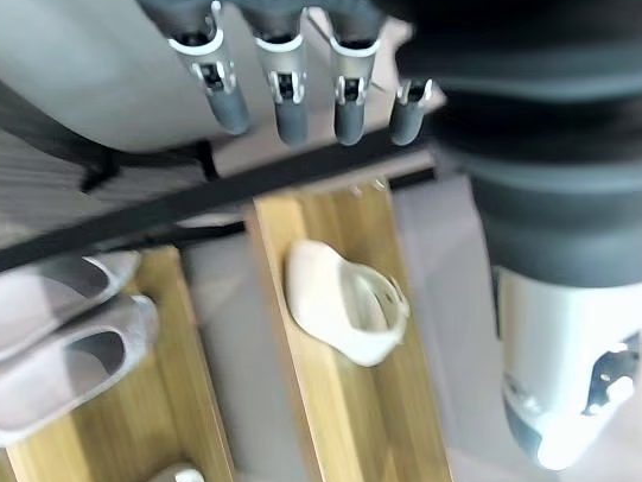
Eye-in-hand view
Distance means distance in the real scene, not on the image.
- Measure the spot at pixel (517, 170) to the spot at pixel (535, 367), straight line. Use a full sentence.
- The distance from the spot at pixel (517, 170) to the spot at pixel (535, 367) is 57 millimeters.
- distance camera the spot at pixel (598, 67)
Use a full sentence.
- The range from the camera to the spot at pixel (598, 67) is 49 millimeters.
- In this image, which is closer: the spot at pixel (72, 27) or the spot at pixel (535, 367)? Use a full sentence.
- Of the spot at pixel (72, 27) and the spot at pixel (535, 367), nearest the camera position is the spot at pixel (535, 367).
- Is the gap between the camera and the spot at pixel (517, 170) smaller than 50 millimeters? Return a boolean.
- False
- In this image, which is closer: the spot at pixel (574, 335) or the spot at pixel (363, 476)? Use a full sentence.
- Checking the spot at pixel (574, 335) against the spot at pixel (363, 476), the one with less depth is the spot at pixel (574, 335).
- 1000 millimeters: is the spot at pixel (202, 387) farther than that from the camera? Return a boolean.
- False
- I want to know how far the spot at pixel (363, 476) is from the spot at pixel (598, 67). Use a full sentence.
- The actual distance between the spot at pixel (363, 476) and the spot at pixel (598, 67) is close to 491 millimeters.
